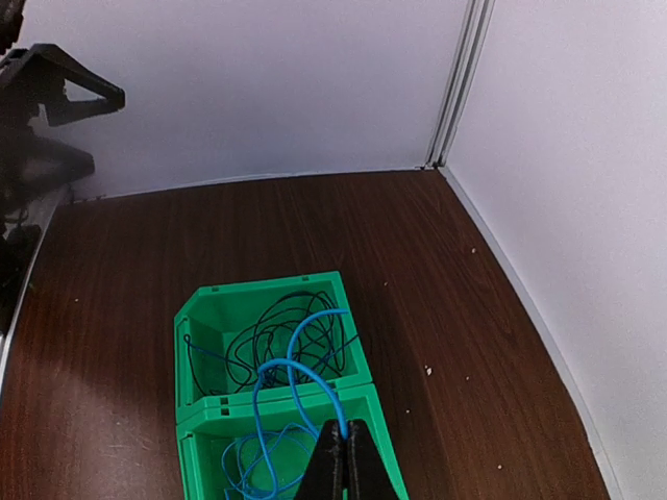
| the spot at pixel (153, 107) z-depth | 18.7 inches |
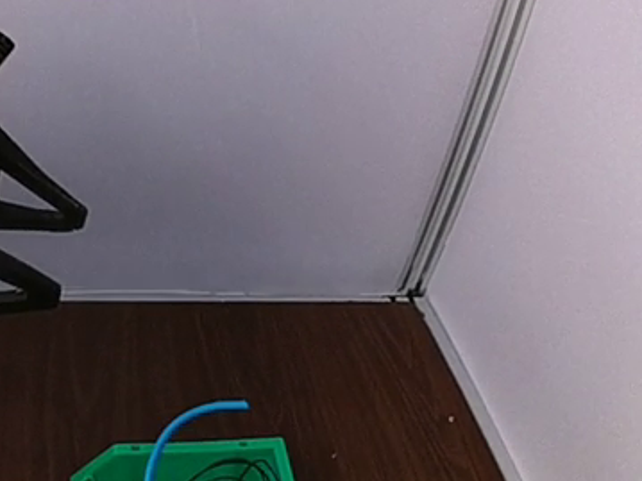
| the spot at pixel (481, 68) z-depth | 27.8 inches |
